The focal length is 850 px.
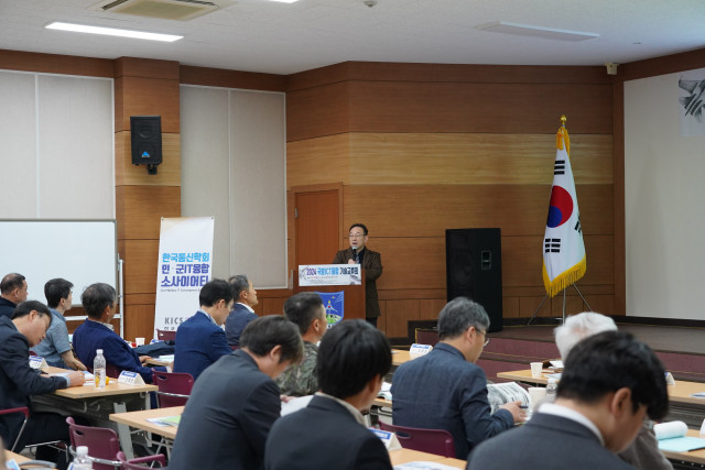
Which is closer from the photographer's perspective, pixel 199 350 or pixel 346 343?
pixel 346 343

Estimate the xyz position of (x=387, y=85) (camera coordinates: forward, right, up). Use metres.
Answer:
(10.79, 0.44, 1.89)

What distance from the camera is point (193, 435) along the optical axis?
3023 mm

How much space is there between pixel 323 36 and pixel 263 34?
65 centimetres

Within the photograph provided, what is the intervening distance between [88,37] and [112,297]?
4.36 metres

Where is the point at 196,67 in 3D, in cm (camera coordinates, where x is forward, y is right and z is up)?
(1097, -200, 215)

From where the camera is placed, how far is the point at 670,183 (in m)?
10.7

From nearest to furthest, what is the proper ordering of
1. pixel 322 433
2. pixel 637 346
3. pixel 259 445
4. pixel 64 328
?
pixel 637 346 → pixel 322 433 → pixel 259 445 → pixel 64 328

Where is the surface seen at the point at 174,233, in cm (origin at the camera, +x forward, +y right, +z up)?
(1027, -214, 1)

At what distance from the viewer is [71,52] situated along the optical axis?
10.1m

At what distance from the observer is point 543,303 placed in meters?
11.2

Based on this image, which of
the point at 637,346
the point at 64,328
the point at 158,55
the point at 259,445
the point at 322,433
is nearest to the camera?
the point at 637,346

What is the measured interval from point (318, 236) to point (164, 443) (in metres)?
6.52

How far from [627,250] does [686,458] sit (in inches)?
322

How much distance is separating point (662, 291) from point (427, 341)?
3078 mm

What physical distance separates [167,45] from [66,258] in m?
2.68

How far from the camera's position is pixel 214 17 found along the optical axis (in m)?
8.48

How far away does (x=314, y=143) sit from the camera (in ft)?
36.6

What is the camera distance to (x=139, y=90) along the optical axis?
10352 millimetres

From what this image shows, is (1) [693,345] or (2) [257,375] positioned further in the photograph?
(1) [693,345]

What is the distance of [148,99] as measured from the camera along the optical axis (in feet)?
34.1

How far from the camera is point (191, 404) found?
3107 millimetres

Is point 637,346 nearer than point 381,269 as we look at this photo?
Yes
